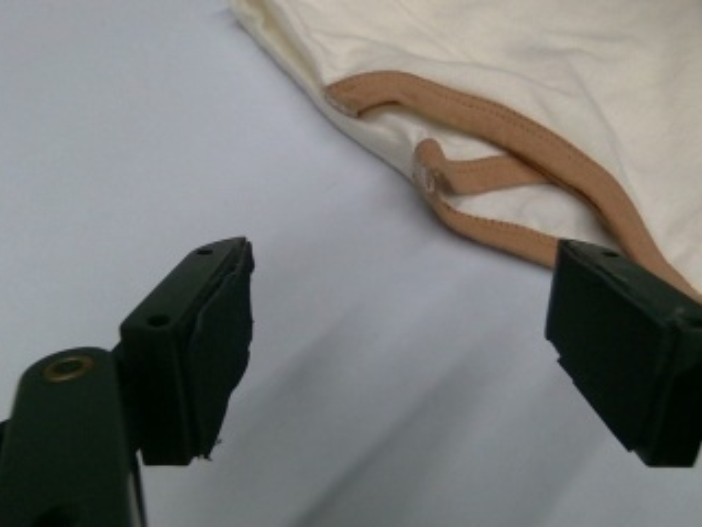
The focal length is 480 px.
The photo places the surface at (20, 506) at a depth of 47 millimeters.
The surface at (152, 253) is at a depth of 137 millimeters.
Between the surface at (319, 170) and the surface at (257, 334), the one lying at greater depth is the surface at (319, 170).
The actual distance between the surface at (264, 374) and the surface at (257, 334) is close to 11 millimeters.
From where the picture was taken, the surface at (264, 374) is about 122 millimeters away.
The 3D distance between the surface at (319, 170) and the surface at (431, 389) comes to 77 millimeters.
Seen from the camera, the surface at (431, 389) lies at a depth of 123 millimeters.
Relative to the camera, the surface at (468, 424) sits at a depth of 119 millimeters.
